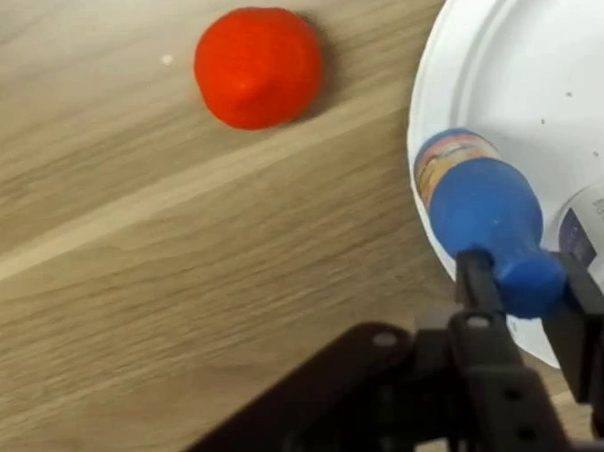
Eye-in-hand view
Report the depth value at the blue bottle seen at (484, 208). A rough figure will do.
17 cm
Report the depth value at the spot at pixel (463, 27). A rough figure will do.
23 cm
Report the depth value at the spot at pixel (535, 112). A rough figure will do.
25 cm
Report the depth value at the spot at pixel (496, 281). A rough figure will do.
15 cm
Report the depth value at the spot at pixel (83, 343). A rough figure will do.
32 cm
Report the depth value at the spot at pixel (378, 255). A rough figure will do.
28 cm
